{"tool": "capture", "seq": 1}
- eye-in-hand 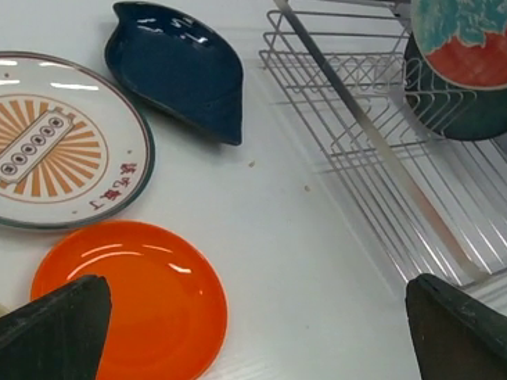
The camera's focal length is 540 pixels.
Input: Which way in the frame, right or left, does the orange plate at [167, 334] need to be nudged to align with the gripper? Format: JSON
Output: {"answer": "right"}
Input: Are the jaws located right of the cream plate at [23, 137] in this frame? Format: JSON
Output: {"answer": true}
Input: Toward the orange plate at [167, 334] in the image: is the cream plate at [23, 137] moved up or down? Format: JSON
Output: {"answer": "down"}
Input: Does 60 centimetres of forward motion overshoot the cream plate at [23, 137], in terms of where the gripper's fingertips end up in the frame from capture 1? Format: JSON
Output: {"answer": true}
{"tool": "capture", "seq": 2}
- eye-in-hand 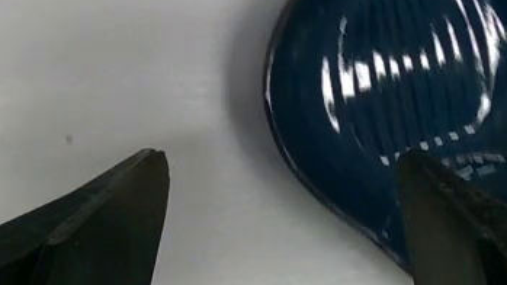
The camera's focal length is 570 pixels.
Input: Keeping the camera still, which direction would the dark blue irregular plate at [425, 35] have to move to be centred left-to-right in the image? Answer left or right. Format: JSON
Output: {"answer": "left"}
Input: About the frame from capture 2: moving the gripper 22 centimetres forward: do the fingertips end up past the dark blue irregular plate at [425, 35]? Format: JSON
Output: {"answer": true}
